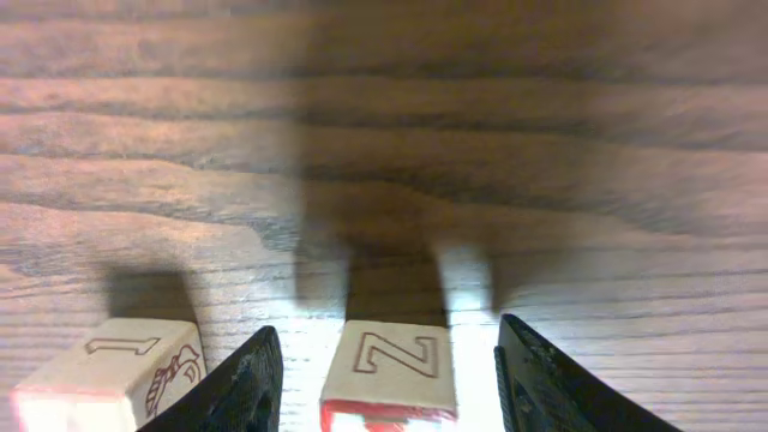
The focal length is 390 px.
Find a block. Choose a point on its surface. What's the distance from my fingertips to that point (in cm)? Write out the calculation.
Where the fingertips would meet: at (379, 357), depth ≈ 9.5 cm
Block: at (388, 390), depth ≈ 8.5 cm
Forward = object depth − fingertip depth = 8.5 − 9.5 = -1.0 cm
Right of the fingertips ≈ 0.2 cm
Down from the fingertips ≈ 0.4 cm
Straight-line distance = √(forward² + right² + down²) = √((-1.0)² + 0.2² + 0.4²) = 1.1 cm
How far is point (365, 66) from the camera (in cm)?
9.0
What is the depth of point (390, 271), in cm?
10.4
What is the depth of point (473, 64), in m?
0.087
